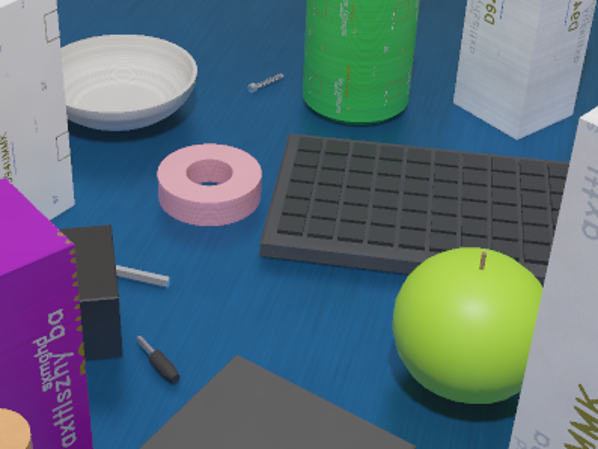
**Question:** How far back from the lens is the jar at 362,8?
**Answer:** 77.8 cm

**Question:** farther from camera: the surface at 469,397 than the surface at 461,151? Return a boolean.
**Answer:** False

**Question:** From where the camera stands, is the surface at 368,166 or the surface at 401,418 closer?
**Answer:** The surface at 401,418

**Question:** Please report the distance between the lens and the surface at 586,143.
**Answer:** 31.1 cm

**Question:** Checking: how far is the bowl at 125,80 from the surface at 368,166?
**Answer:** 22.4 cm

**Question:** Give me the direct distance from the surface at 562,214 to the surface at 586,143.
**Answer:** 2.5 cm

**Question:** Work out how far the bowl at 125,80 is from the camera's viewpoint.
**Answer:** 87.2 cm

